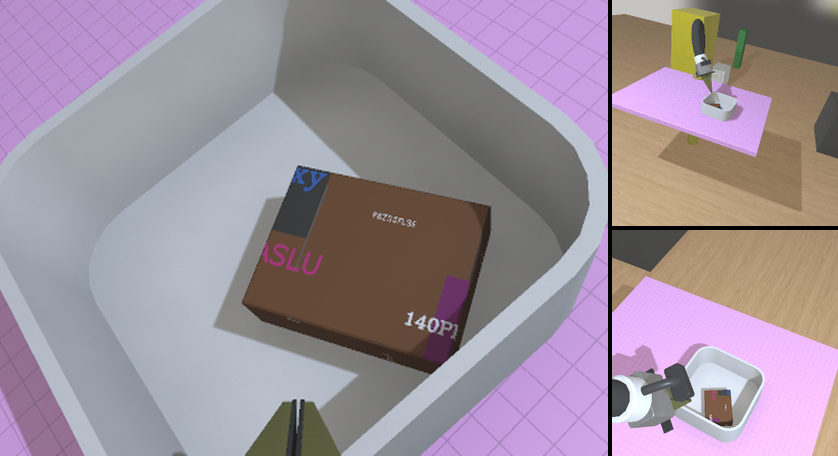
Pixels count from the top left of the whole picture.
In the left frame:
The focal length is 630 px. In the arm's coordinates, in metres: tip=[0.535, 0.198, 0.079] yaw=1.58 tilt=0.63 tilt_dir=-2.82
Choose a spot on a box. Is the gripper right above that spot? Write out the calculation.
Box: at (371, 266)
Going straight down, the gripper lands at: (355, 450)
Error right in the image ~ 0.012 m
Error up in the image ~ 0.058 m
Image right, in the arm's axes = (cos(yaw), sin(yaw)) = (cos(1.58), sin(1.58)) = (-0.009, 1.000)
Image up, in the arm's axes = (-sin(yaw), cos(yaw)) = (-1.000, -0.009)
Move = error right * image right + error up * image up = 0.012 * (-0.009, 1.000) + 0.058 * (-1.000, -0.009) = (-0.058, 0.011) m
Target = tip + move = (0.535, 0.198) + (-0.058, 0.011) = (0.477, 0.209) m
Length of the move = sqrt((-0.058)**2 + 0.011**2) = 0.059 m
Lined up (within 0.02 m)? 0.059 >= 0.02, so no
